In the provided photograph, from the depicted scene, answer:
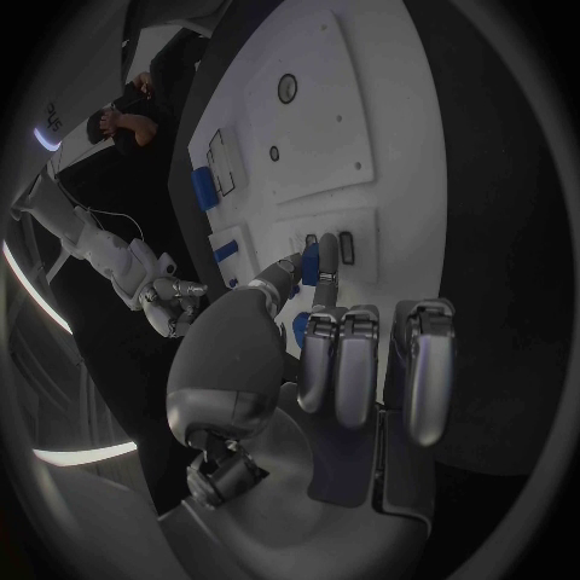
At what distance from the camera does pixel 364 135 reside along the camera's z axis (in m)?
0.077

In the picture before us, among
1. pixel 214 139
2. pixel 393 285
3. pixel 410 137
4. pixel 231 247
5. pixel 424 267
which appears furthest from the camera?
pixel 231 247

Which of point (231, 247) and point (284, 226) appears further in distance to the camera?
point (231, 247)

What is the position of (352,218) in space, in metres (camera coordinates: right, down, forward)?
(0.043, -0.042, 0.108)

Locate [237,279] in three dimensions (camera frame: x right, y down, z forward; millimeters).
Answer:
(-95, -17, 280)

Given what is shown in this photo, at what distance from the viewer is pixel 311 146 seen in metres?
0.103

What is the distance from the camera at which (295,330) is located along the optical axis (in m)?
0.216

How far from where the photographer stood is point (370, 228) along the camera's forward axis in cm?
10.2

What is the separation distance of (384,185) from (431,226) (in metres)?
0.037

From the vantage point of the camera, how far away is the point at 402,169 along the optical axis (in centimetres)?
7.7

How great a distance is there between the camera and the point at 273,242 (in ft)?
0.593

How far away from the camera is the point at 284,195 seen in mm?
139

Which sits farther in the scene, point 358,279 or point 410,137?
point 358,279

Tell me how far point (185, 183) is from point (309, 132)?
375 millimetres

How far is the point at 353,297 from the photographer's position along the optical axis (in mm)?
147

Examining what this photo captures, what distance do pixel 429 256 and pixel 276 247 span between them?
0.147 m

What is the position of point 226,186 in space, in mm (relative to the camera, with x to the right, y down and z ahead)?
(-79, -103, 176)

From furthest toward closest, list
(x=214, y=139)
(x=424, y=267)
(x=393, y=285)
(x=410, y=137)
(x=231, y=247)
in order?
(x=231, y=247) → (x=214, y=139) → (x=393, y=285) → (x=424, y=267) → (x=410, y=137)

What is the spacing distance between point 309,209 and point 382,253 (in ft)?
0.224

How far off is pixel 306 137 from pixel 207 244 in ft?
1.136

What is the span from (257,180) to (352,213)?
11.2 centimetres

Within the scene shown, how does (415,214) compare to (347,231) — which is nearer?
(415,214)

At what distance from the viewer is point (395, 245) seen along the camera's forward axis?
3.98 inches
